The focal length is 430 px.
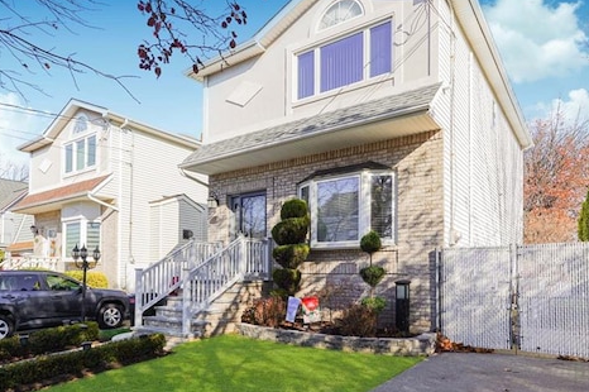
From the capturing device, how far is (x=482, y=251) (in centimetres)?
803

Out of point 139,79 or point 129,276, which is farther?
point 129,276

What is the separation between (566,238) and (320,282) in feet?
58.0

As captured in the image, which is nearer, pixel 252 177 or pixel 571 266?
pixel 571 266

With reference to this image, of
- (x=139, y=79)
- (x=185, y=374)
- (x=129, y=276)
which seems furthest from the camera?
(x=129, y=276)

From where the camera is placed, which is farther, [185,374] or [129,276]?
[129,276]

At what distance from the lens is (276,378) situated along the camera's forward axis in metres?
6.02

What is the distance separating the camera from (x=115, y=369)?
6778 mm

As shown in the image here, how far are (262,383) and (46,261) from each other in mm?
17092

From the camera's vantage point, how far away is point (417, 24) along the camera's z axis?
9.26 metres

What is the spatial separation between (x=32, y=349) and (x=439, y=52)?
9922 millimetres

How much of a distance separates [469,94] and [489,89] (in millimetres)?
3264

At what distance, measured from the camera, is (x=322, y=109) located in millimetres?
10520

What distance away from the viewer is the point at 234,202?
41.5ft

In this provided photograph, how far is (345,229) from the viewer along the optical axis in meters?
9.77

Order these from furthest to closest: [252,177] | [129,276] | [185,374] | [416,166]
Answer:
[129,276] > [252,177] > [416,166] > [185,374]

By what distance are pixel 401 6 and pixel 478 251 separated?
216 inches

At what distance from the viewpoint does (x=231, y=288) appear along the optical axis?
32.8ft

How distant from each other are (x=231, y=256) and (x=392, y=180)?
4170 millimetres

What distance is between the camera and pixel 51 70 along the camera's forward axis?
10.9 ft

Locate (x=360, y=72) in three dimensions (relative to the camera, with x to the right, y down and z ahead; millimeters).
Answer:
(1545, -2852, 10119)

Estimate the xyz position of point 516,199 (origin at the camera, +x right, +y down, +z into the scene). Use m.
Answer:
(8.73, 0.15, 16.87)

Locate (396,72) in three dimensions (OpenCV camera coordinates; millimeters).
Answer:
(2215, -2667, 9460)
